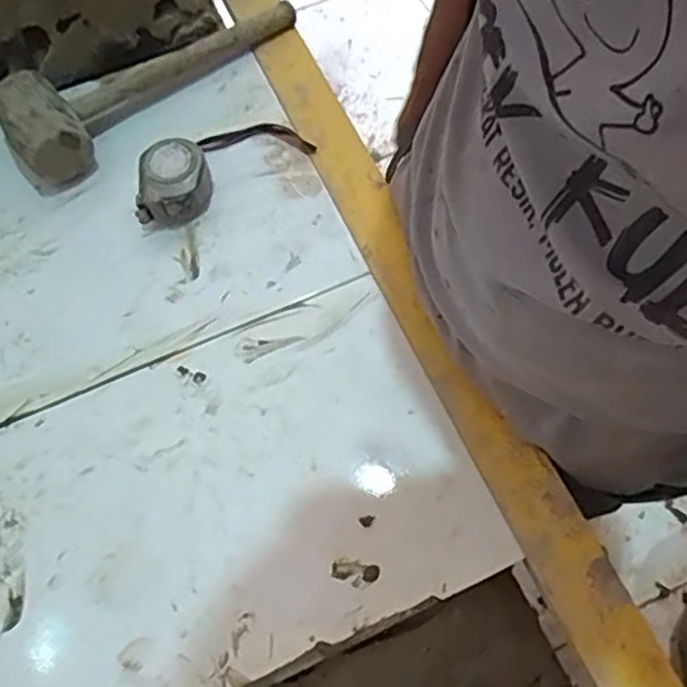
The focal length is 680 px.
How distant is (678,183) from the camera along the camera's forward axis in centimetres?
23.2

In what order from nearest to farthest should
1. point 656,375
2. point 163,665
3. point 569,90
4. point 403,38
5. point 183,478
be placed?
1. point 569,90
2. point 656,375
3. point 163,665
4. point 183,478
5. point 403,38

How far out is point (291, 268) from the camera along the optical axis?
0.578m

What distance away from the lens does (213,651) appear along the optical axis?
0.460m

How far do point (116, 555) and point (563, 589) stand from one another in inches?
12.33

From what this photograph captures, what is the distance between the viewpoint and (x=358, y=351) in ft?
1.792

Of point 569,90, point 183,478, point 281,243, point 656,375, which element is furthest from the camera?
point 281,243

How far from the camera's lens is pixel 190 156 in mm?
579

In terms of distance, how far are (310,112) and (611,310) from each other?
16.85 inches

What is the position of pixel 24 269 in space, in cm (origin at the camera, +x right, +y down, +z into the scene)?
(-27.3, -6.4, 58.4)

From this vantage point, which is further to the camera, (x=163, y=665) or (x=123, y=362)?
(x=123, y=362)

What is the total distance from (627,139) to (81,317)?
0.452m

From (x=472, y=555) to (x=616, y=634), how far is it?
0.343 ft

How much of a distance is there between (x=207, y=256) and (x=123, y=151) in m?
0.144

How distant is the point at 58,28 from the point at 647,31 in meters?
0.571

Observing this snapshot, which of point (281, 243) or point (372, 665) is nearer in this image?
point (372, 665)

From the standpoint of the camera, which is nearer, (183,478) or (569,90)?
(569,90)

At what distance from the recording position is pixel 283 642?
46.2 centimetres

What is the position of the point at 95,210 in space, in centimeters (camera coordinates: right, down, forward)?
(-22.3, -12.0, 61.3)

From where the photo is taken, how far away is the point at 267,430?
1.704 feet

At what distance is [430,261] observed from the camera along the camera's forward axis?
1.452ft

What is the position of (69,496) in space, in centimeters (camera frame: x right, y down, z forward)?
(-20.4, 11.3, 50.7)

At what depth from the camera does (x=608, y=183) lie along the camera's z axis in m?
0.281
